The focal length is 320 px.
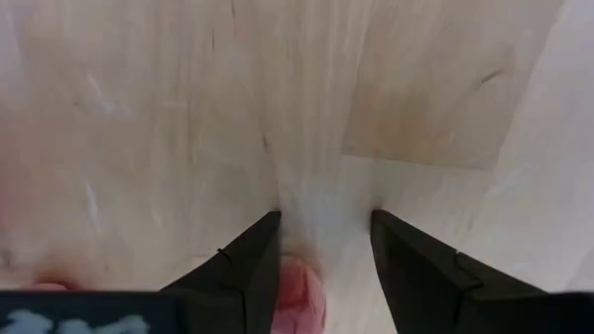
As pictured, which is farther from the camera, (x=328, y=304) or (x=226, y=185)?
(x=328, y=304)

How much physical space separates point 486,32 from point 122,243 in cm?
13.1

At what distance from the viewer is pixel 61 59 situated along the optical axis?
8.6 cm

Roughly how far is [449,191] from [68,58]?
0.118m

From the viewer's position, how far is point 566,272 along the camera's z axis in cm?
11.8

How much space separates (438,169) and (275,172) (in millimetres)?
51

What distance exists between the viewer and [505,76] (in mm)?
88

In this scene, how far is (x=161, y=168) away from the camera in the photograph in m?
0.100

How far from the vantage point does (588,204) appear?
105 mm

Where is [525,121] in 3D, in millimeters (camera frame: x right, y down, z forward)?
(66, -13, 93)

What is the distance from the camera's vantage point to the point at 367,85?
8.9 centimetres

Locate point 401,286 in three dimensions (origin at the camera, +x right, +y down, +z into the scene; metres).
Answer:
(0.027, 0.031, 0.082)

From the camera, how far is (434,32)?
0.273ft

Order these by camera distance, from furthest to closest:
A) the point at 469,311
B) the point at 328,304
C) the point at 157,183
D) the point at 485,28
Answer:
the point at 328,304 > the point at 157,183 > the point at 485,28 > the point at 469,311

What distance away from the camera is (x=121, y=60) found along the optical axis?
8.6 cm

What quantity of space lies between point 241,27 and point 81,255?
3.91 inches

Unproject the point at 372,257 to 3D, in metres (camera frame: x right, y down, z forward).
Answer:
(0.027, 0.032, 0.116)

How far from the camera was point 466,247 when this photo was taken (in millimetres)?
113

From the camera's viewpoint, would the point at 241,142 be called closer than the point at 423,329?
No

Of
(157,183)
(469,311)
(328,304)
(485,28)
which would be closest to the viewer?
(469,311)

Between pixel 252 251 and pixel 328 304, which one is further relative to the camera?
pixel 328 304

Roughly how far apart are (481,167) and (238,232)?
0.081m
